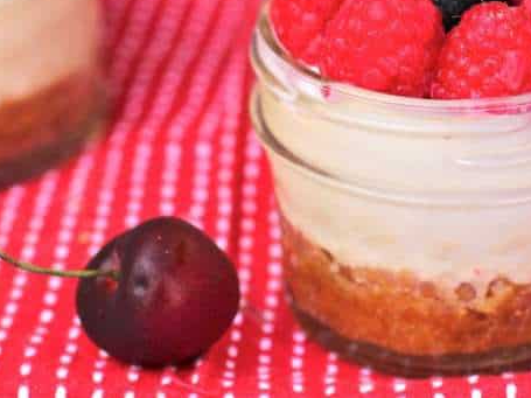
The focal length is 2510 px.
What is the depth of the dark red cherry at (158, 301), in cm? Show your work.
Edges: (75, 292), (240, 292)
Real size: about 2.4 cm
Apparent size = 240 - 75 = 165 px
Distance from the camera = focal length * real size / apparent size = 2510 * 2.4 / 165 = 36.5 cm
